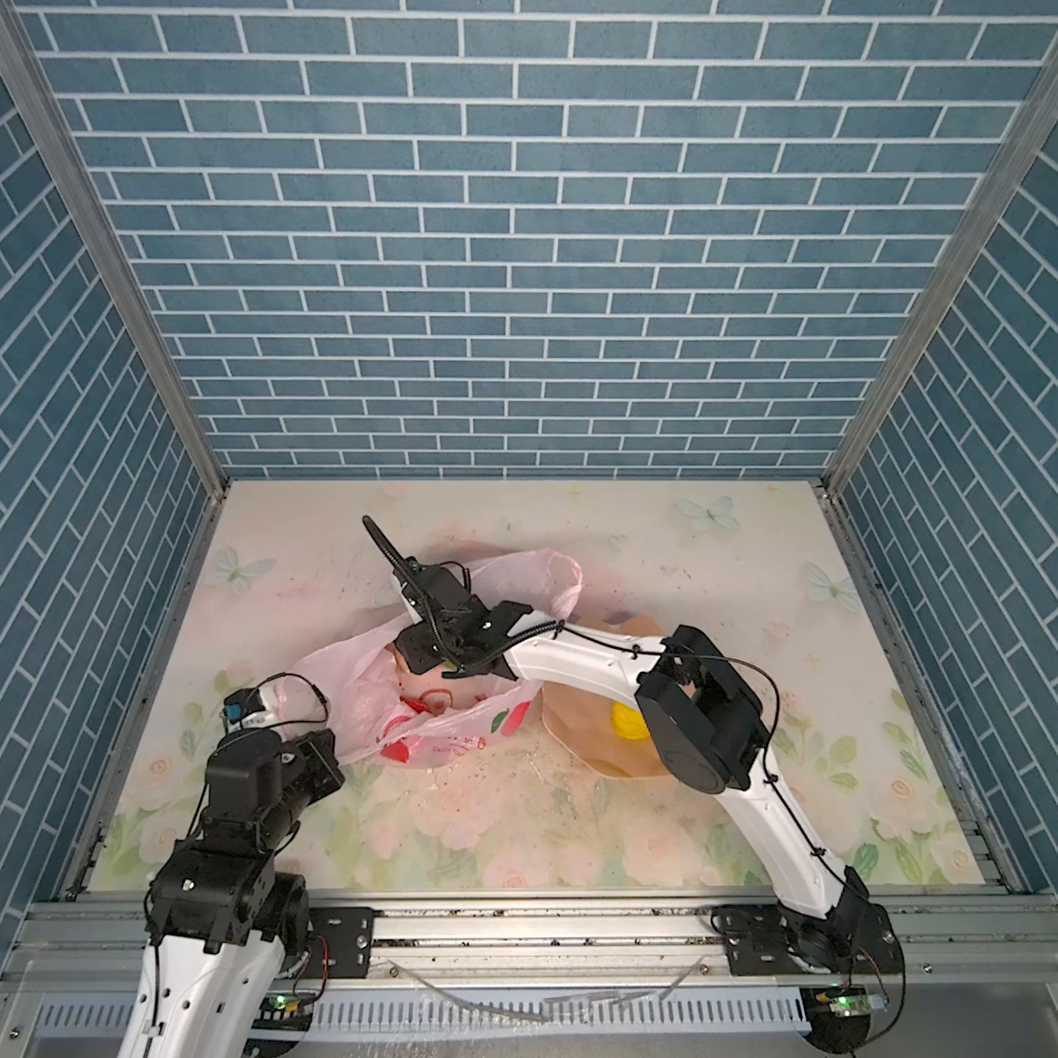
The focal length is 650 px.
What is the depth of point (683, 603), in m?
1.07
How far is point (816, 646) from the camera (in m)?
1.03
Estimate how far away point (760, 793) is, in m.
0.60
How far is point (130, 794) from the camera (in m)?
0.87
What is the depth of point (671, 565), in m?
1.11
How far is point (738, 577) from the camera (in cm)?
110.9
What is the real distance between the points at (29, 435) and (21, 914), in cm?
56.6
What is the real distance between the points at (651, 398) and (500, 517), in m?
0.34
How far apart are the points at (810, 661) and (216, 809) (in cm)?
84.4
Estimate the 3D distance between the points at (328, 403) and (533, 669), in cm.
67.6
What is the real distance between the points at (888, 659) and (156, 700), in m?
1.12
